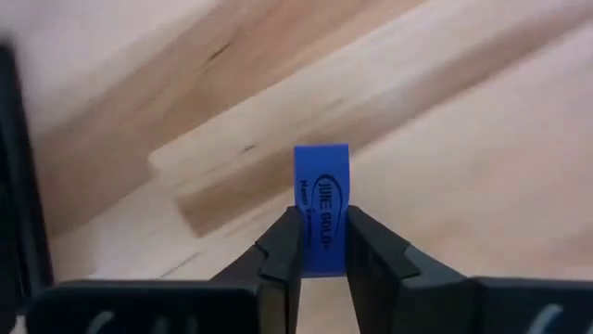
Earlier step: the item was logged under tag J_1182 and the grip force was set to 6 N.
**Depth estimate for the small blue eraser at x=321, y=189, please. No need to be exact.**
10 centimeters

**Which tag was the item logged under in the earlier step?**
J_1182

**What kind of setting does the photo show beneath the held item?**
A light wooden tabletop or floor

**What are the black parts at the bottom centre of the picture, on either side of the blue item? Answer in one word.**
Gripper

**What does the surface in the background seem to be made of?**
Wood

